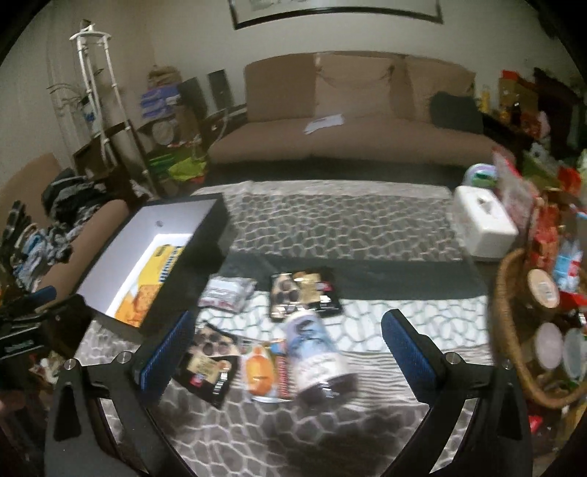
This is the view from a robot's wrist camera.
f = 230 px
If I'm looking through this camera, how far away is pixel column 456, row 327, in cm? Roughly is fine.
28 cm
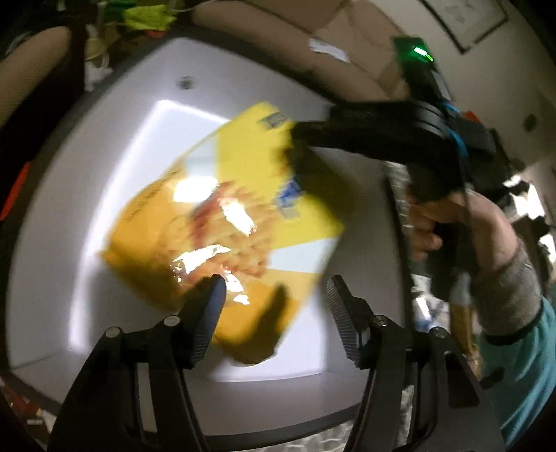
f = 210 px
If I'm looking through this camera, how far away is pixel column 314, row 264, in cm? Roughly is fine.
18 cm
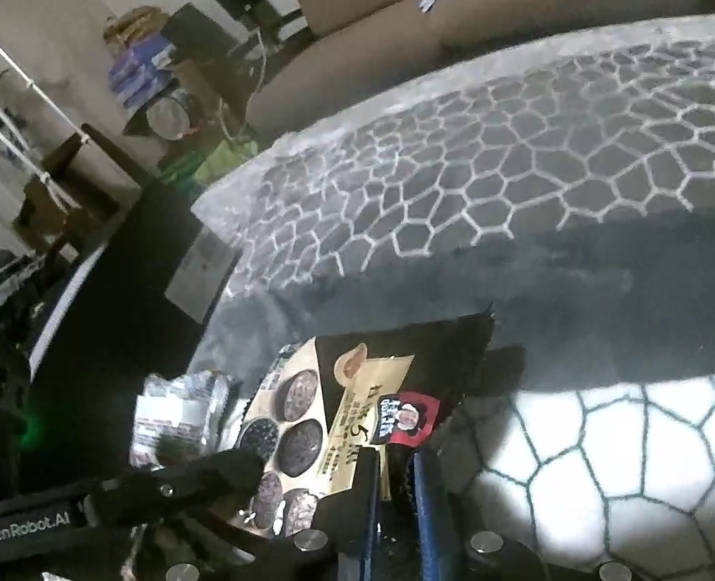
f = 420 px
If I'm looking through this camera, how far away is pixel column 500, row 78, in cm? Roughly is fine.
36 cm
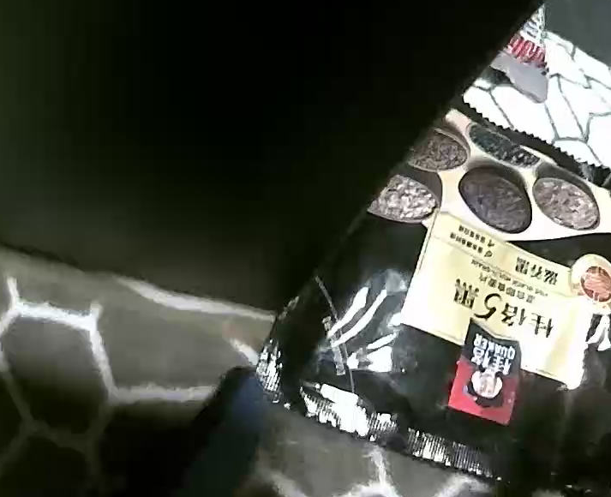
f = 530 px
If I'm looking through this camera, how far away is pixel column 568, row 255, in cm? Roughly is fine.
15 cm
